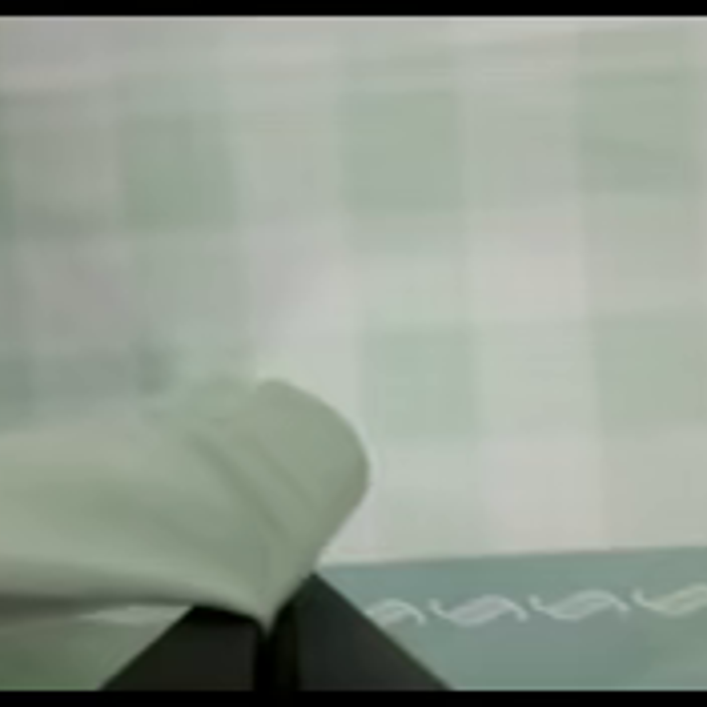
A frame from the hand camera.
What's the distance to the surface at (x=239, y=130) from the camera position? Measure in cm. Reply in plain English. Roughly 33.2 centimeters.
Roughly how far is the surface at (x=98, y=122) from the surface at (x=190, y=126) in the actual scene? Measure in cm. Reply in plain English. The distance is about 3.4 centimeters.
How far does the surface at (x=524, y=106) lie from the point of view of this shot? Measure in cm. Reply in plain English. It's roughly 33.4 centimeters from the lens.
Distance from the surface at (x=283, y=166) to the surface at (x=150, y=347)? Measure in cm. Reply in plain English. I'd say 8.1 centimeters.
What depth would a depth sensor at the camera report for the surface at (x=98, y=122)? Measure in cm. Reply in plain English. About 33.0 centimeters.
